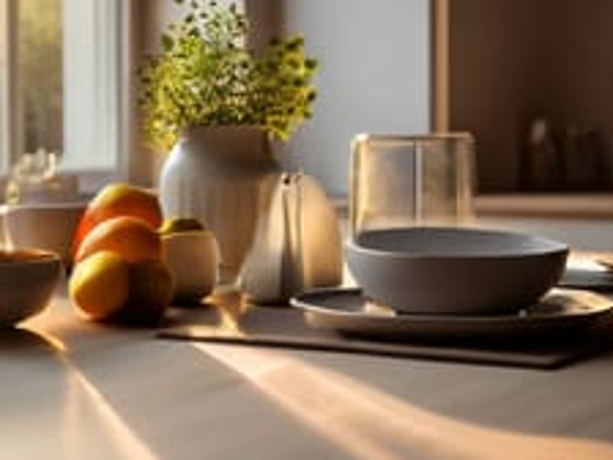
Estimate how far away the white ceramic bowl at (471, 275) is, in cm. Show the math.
Opposite edges: (348, 266), (566, 266)
True size ≈ 17.7 cm
Apparent size = 566 − 348 = 218 px
Focal length ≈ 1610 px
Depth = focal length × true size / apparent size = 1610 × 17.7 / 218 = 130.7 cm
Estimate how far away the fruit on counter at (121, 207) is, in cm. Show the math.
Opposite edges: (73, 242), (162, 211)
True size ≈ 9.9 cm
Apparent size = √((162 − 73)² + (242 − 211)²) = 94 px
Depth = focal length × true size / apparent size = 1610 × 9.9 / 94 = 169.6 cm
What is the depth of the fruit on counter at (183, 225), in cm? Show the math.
Opposite edges: (160, 230), (204, 226)
True size ≈ 4.5 cm
Apparent size = √((204 − 160)² + (230 − 226)²) = 44 px
Depth = focal length × true size / apparent size = 1610 × 4.5 / 44 = 164.7 cm
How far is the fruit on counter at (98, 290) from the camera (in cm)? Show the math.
Opposite edges: (98, 251), (98, 322)
True size ≈ 6.4 cm
Apparent size = 322 − 251 = 71 px
Depth = focal length × true size / apparent size = 1610 × 6.4 / 71 = 145.1 cm
